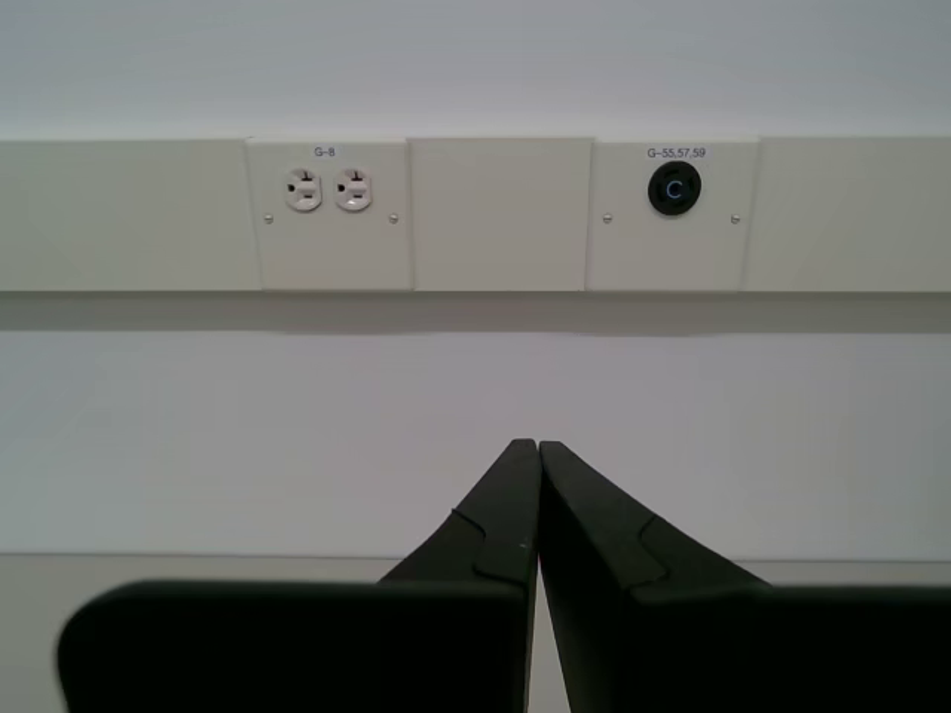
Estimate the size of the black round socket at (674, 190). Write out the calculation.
Physical span ≈ 3.4 cm
Edges: (674, 162), (674, 216)
Span in the image = 216 - 162 = 54 px
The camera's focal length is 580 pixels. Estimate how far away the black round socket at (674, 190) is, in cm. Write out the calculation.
Depth = focal length · physical span / span in the image = 580 · 3.4 / 54 = 36.5 cm
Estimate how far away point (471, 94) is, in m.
0.382
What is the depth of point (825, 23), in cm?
36.9
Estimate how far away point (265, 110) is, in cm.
38.5
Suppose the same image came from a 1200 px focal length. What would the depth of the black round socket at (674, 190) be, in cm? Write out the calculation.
Depth = focal length · physical span / span in the image = 1200 · 3.4 / 54 = 75.6 cm
